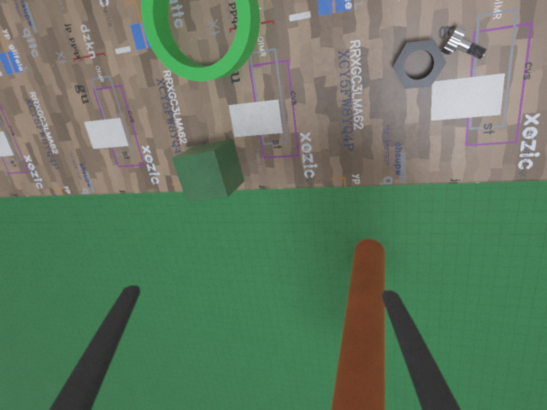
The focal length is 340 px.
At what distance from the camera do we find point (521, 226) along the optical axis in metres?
0.91

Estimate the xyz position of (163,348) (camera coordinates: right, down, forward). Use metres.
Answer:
(-0.494, 0.644, 1.550)

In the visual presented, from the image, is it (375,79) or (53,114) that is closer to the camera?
(375,79)

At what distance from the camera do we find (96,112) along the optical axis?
0.37 m

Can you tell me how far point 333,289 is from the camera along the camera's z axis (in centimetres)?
115.8

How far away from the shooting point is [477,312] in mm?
1043

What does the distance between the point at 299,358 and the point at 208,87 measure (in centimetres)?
124.2

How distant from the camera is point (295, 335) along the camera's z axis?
4.239ft

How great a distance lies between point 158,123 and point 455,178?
0.29 m

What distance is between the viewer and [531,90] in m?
0.26

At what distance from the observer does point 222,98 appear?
325 millimetres

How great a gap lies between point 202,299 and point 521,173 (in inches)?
48.98

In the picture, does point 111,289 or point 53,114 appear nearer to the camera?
point 53,114

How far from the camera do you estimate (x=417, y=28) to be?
0.26 m

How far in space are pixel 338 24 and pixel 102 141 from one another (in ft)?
0.91

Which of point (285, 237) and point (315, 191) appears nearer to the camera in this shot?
point (315, 191)

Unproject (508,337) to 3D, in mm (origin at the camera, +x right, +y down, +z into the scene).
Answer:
(714, 405, 1049)
